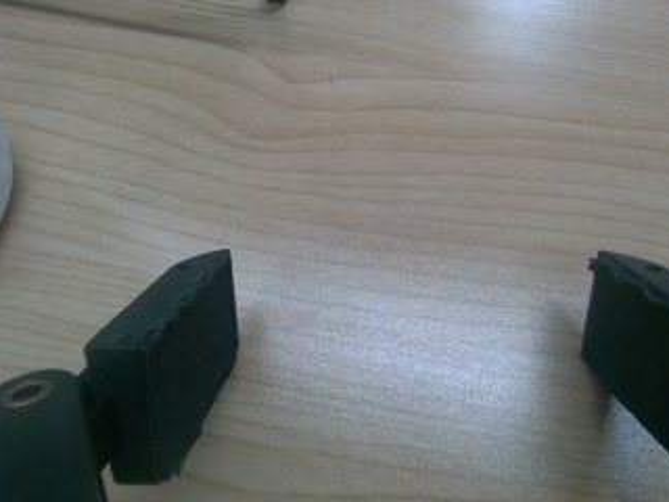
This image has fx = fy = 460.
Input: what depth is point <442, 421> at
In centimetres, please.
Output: 9.5
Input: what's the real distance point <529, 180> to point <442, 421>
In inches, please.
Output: 2.7
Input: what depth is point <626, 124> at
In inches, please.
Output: 5.1
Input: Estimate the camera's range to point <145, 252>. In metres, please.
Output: 0.120
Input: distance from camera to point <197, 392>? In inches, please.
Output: 2.9
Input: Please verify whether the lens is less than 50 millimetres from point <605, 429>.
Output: No.
